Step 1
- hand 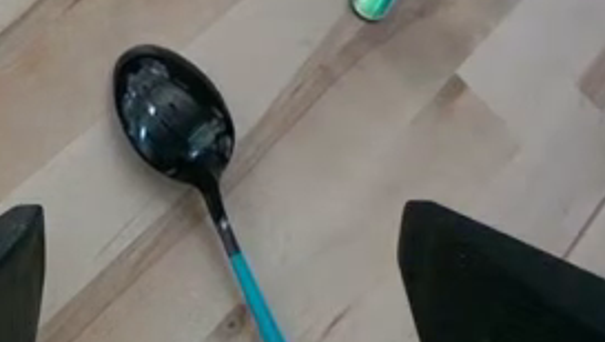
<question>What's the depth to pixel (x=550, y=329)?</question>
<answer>8.0 centimeters</answer>
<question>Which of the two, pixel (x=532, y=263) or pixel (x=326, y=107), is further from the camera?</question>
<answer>Pixel (x=326, y=107)</answer>
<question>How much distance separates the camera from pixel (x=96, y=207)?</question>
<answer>26.5 centimeters</answer>
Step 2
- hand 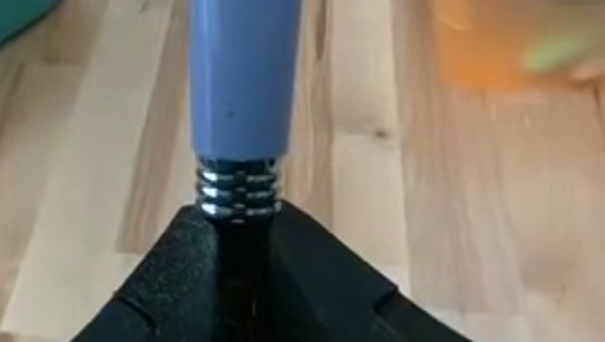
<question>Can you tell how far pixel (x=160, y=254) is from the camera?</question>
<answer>8.6 centimeters</answer>
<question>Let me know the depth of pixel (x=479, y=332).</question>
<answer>30.5 centimeters</answer>
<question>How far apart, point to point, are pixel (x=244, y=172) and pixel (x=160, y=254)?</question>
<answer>1.7 centimeters</answer>
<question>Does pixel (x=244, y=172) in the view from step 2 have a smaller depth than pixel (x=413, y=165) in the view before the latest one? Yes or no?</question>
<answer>Yes</answer>
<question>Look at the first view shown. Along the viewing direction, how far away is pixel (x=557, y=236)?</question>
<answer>33.9 centimeters</answer>
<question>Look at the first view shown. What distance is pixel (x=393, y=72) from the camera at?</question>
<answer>33.1 centimeters</answer>
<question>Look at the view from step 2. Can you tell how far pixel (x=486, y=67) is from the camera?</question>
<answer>37.1 centimeters</answer>
